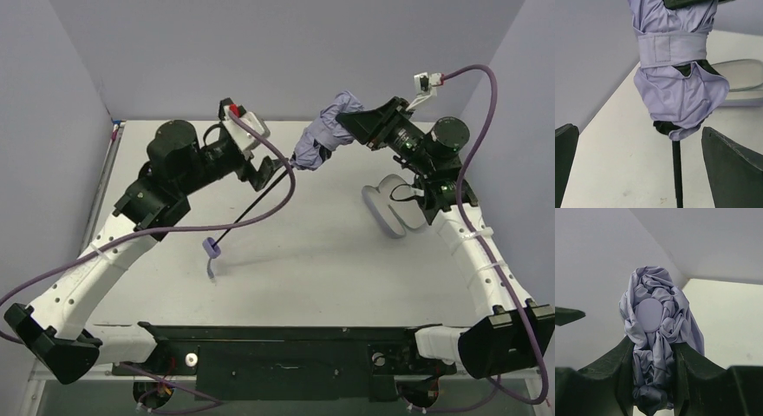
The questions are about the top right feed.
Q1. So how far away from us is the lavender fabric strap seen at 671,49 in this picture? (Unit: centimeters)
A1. ~21.1 cm.

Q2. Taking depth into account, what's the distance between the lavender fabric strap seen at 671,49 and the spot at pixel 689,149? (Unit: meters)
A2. ~0.414 m.

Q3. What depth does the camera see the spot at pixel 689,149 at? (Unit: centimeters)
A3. ~58.4 cm.

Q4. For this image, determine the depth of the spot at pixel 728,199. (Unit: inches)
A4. ~4.0 in.

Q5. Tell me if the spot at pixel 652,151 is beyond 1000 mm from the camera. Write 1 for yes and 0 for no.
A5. 0

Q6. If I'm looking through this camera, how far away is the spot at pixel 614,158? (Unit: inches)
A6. ~24.9 in.

